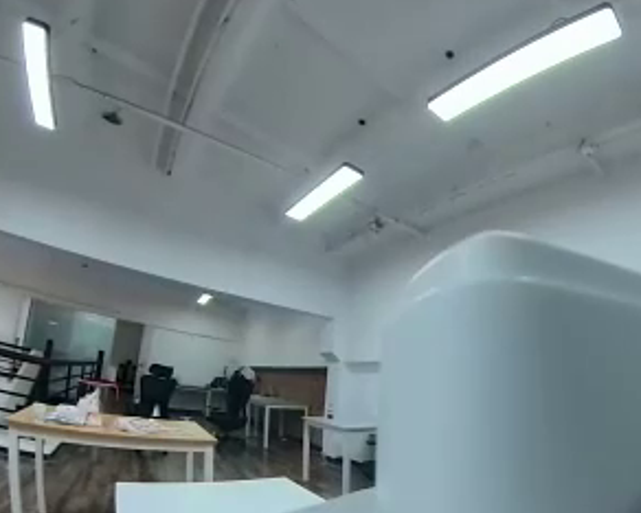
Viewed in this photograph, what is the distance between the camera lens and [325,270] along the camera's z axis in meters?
4.681

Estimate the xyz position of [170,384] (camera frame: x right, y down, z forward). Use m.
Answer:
(-1.818, 1.387, 3.897)

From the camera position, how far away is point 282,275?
441.2 centimetres

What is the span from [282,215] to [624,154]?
3.807 metres

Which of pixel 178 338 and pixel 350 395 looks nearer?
pixel 350 395

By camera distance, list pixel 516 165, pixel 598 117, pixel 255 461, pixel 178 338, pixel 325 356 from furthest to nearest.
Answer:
pixel 178 338
pixel 325 356
pixel 255 461
pixel 516 165
pixel 598 117

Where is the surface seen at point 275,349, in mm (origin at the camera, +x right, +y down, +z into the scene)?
(-828, 1578, 5933)

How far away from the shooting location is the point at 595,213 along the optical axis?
1875 mm

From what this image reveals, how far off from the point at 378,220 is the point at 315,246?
1.477m

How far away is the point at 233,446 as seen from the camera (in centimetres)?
451.9

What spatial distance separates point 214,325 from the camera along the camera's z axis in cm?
581.7

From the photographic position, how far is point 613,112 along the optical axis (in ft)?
5.321

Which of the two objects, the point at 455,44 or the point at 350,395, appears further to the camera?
the point at 350,395

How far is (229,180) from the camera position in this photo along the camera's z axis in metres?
4.023

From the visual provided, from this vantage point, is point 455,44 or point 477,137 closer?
point 455,44

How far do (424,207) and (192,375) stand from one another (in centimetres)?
447.6

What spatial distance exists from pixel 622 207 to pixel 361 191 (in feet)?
8.253

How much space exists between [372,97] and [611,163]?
75.28 inches

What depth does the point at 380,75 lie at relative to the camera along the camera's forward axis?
7.516ft

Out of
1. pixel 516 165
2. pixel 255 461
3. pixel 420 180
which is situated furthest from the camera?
pixel 255 461

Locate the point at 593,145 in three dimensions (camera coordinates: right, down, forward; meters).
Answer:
(1.681, -0.833, 1.657)

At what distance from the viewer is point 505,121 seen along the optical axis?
7.096ft

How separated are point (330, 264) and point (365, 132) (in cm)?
221.2
